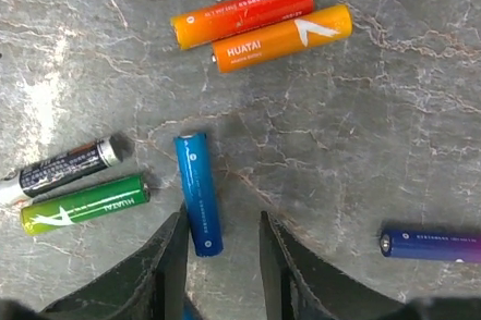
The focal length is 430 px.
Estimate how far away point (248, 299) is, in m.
0.162
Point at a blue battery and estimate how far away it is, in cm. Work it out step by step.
Position in the image: (192, 151)
Endpoints: (189, 136), (210, 255)
Size in pixels = sqrt((210 - 189)**2 + (255 - 136)**2) = 121 px
Real size ~ 4.2 cm
Depth = focal length * real size / size in pixels = 430 * 4.2 / 121 = 14.9 cm
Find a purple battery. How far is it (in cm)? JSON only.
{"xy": [398, 244], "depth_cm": 15.0}
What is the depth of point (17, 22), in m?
0.133
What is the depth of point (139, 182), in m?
0.139
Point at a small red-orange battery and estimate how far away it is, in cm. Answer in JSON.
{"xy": [281, 2], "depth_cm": 12.6}
